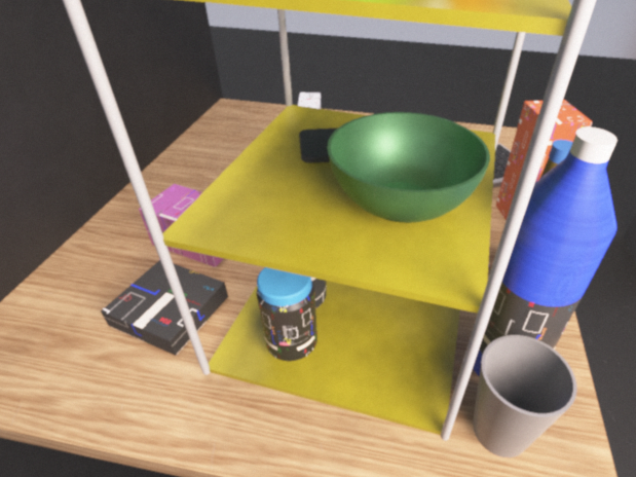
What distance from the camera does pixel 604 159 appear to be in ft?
1.060

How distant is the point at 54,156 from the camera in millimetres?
697

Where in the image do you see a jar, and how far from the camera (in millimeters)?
(287, 314), 473 millimeters

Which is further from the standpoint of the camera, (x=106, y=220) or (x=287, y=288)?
(x=106, y=220)

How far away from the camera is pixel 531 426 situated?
1.223 ft

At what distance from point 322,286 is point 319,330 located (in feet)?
0.189

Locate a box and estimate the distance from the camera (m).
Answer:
(158, 309), 0.579 m

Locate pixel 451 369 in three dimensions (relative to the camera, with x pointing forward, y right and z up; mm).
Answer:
(514, 164, -160)

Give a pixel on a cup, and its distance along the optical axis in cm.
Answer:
[524, 387], 44.8 cm

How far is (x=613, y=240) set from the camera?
2.027m

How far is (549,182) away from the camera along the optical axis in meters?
0.354

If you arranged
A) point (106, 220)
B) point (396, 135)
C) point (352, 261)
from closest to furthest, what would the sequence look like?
point (352, 261)
point (396, 135)
point (106, 220)

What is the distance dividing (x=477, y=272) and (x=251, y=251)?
0.195 meters

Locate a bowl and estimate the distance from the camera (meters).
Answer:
[407,164], 0.460 meters

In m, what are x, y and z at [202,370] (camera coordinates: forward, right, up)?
(0.533, -0.135, -0.158)

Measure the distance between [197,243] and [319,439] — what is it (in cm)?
24.9

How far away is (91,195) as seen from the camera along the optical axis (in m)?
0.781

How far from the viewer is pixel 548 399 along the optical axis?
41.9 centimetres

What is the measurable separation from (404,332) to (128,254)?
0.447m

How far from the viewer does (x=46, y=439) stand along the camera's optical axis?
0.495 meters
